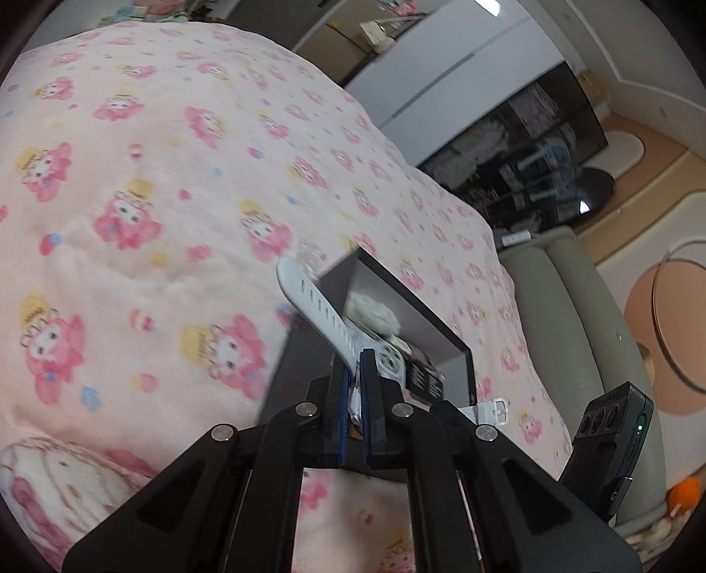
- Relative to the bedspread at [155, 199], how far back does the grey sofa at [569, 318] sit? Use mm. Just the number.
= 654
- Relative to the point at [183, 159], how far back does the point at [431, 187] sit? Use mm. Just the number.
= 802
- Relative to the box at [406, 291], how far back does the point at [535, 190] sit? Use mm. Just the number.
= 1290
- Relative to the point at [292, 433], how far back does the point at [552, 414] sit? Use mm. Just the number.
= 492
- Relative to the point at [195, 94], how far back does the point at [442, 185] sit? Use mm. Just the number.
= 1566
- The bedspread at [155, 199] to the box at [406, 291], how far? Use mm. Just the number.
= 363
